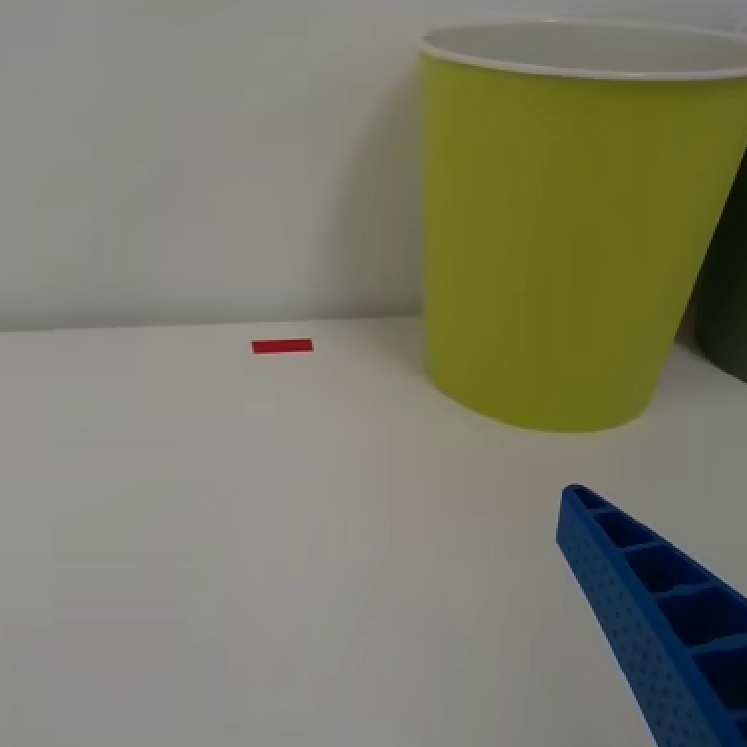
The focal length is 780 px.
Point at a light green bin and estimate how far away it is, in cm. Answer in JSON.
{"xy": [567, 219], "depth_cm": 42.2}
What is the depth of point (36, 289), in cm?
62.8
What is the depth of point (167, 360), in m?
0.594
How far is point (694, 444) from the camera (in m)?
0.486
